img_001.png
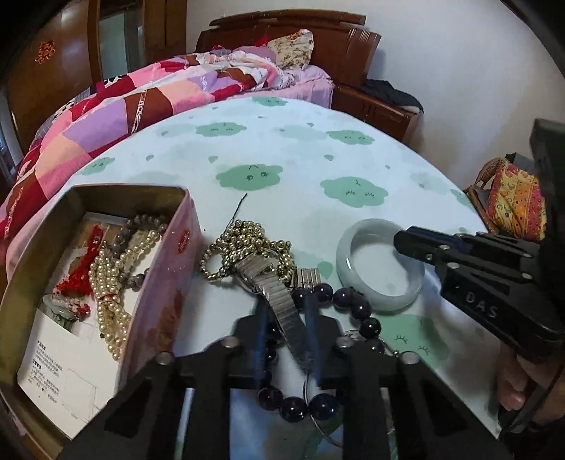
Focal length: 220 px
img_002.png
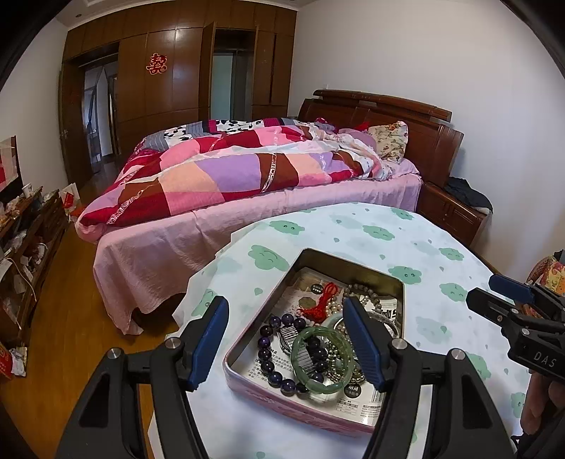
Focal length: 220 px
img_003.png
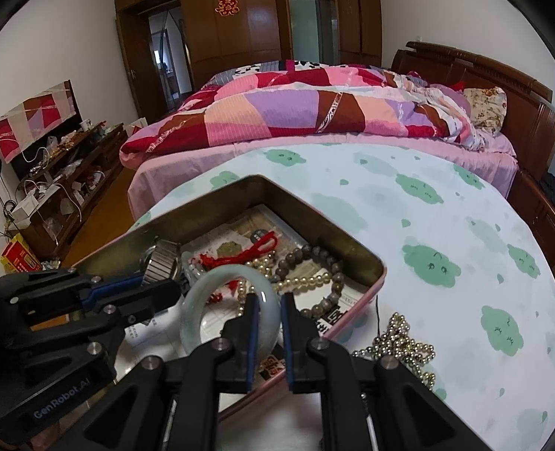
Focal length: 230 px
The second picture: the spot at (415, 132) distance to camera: 134 centimetres
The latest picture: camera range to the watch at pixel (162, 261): 13 centimetres
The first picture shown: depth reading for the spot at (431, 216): 19 centimetres
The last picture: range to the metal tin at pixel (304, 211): 18 centimetres
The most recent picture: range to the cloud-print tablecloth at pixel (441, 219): 21 centimetres
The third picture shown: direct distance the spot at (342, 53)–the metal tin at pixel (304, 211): 325 centimetres
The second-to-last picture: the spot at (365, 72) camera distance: 168 centimetres
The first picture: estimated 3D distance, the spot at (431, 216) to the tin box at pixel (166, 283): 24 centimetres
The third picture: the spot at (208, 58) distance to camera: 233 centimetres
